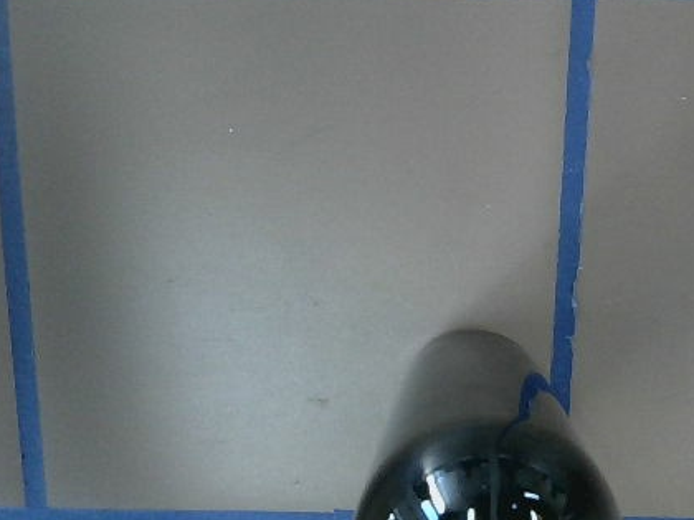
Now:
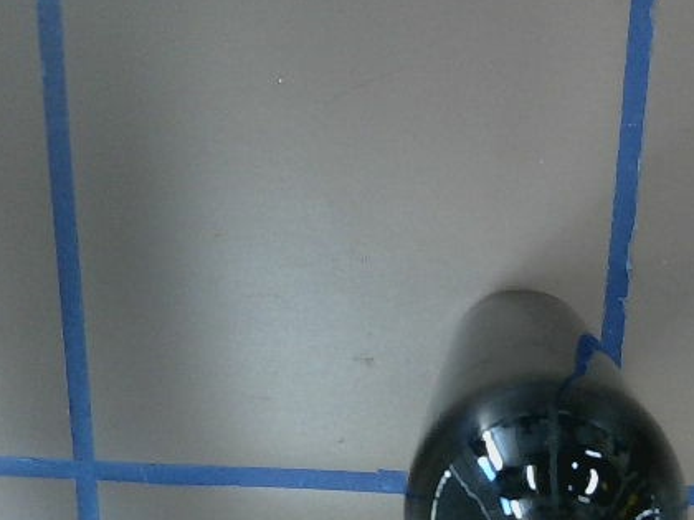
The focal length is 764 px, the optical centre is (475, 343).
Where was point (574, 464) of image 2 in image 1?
[513, 506]
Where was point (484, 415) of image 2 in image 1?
[428, 459]
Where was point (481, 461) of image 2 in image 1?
[424, 505]
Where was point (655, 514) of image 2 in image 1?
out of view
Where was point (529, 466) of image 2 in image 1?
[470, 509]
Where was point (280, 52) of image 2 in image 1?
[230, 102]
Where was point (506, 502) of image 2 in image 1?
out of view
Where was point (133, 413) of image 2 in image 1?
[86, 459]
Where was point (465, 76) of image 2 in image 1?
[412, 125]
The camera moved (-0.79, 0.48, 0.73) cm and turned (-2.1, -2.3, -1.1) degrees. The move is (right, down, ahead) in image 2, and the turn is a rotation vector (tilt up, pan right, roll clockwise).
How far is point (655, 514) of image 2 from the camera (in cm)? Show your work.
Same point in image 1: out of view, so can't triangulate
Depth ≈ 18.1 cm
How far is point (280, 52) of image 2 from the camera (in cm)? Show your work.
Same point in image 1: (230, 102)
Lens distortion: small
Corrected for the turn = (230, 102) rotated by (2.1, 2.3, 1.1) degrees = (266, 70)
Disparity in y = 70 - 52 = 18 px
Pixels from centre = 70 - 343 = -273 px
Depth = (focal length · move down - pixels from centre · move ahead) / disparity = (764 · 0.48 - (-273) · 0.73) / 18 = (366.72 - (-199.29)) / 18 = 566.01 / 18 = 31.4 cm
